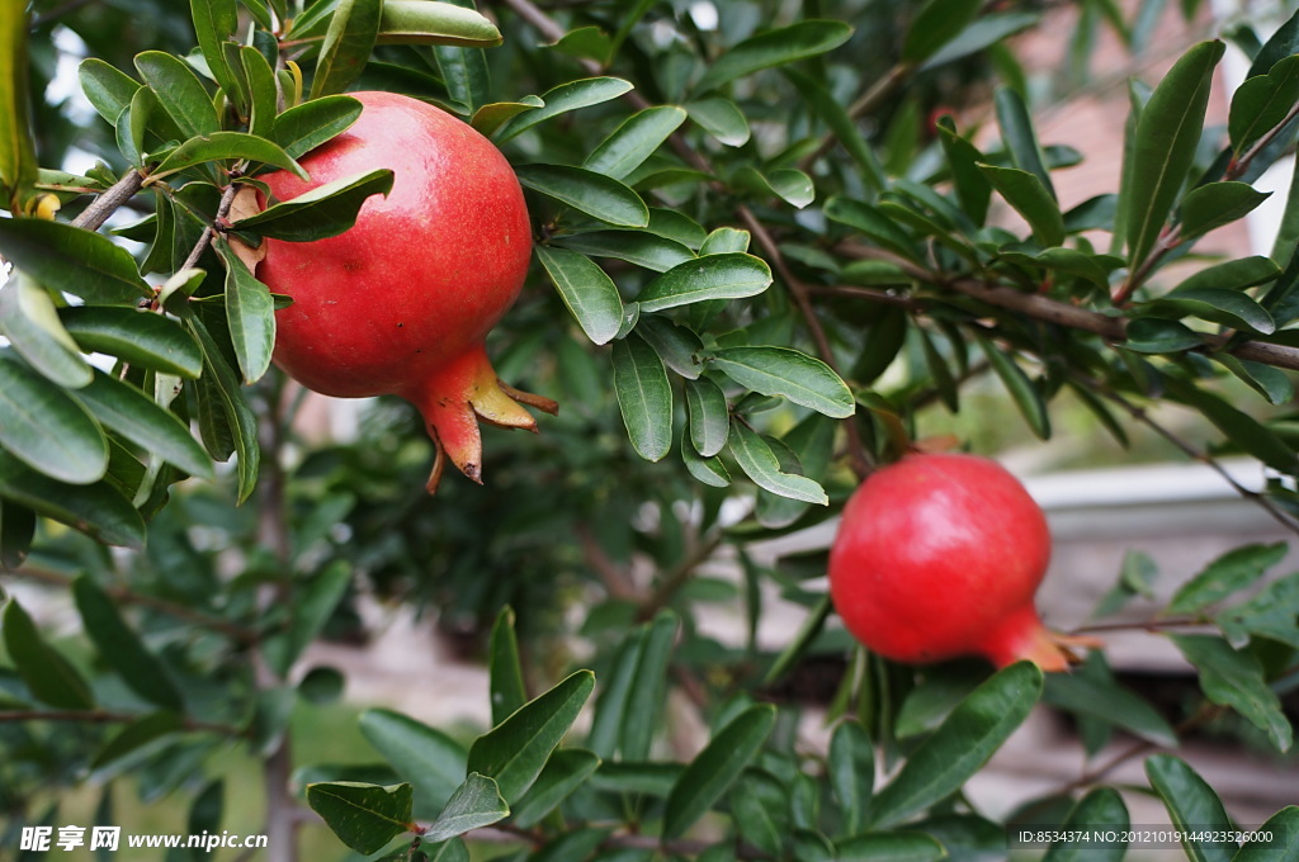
I want to know how far the green leaf near (1167, 146) is from the ripe red pomegranate near (410, 275). In cm, please. About 22 cm.
I want to know how far point (1063, 354) is from point (779, 366). In cm, please. About 13 cm.
I want to know how far point (645, 413) is from point (456, 197). In cm, please. About 7 cm.
Report the depth value at point (779, 366). In cm, please. About 31 cm.
Please tell me the depth of the ripe red pomegranate near (410, 275) as seen from the camera. In cm, please. About 26 cm.
Tell me how far into the scene the green leaf near (1167, 146) sits, measured from the camera. In cm, please. About 32 cm.
